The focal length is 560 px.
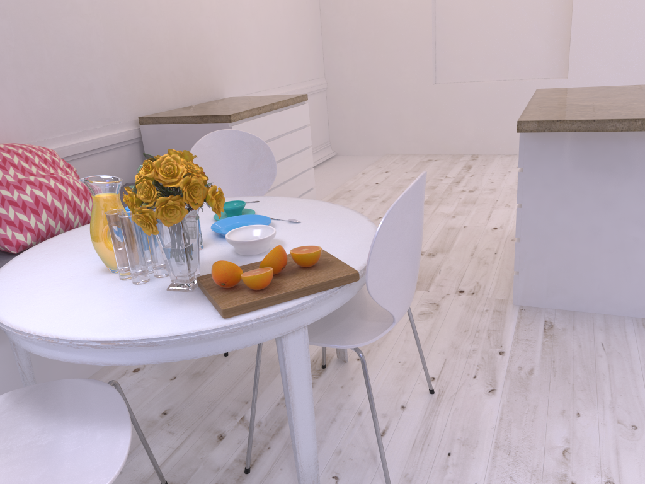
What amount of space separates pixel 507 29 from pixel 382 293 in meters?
4.65

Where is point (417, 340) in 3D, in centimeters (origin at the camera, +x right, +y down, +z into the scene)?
(32, 33, 187)

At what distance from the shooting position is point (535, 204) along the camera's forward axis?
7.68ft

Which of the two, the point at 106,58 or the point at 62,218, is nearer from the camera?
the point at 62,218

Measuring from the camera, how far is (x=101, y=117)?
3.16 meters

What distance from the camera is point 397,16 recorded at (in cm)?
546

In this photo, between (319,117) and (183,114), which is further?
(319,117)

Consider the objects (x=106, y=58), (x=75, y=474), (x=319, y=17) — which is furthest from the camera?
(x=319, y=17)

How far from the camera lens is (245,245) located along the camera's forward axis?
1.56 meters

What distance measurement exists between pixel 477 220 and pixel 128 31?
2.46m

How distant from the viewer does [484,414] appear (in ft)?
5.99

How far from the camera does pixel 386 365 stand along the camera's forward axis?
2.14m

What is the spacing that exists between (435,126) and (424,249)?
2.76 meters

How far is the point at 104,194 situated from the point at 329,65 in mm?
4809

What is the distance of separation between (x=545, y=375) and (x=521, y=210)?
2.35 ft

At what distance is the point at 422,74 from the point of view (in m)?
5.55

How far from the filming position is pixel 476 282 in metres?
2.79

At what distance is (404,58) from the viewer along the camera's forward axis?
5.57 metres

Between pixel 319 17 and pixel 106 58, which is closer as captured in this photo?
pixel 106 58

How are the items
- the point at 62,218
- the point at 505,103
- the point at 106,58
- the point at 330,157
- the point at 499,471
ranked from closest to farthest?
the point at 499,471
the point at 62,218
the point at 106,58
the point at 505,103
the point at 330,157

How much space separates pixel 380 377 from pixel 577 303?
98 centimetres

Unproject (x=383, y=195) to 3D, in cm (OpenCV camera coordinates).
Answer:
(48, -37, 444)

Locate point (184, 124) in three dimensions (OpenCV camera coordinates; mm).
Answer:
(-806, -684, 3255)
